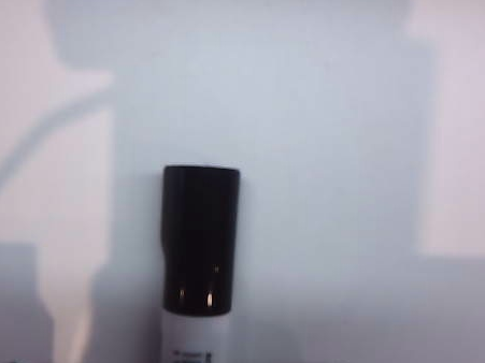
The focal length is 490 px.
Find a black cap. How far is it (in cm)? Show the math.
Location: (200, 194)
Edge pixels: (195, 315), (202, 167)
Size in pixels = √((202 − 195)² + (315 − 167)²) = 148 px
True size ≈ 3.1 cm
Distance from the camera = focal length × true size / size in pixels = 490 × 3.1 / 148 = 10.3 cm
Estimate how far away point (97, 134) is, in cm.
11.6
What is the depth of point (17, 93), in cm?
11.7
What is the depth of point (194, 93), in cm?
11.5
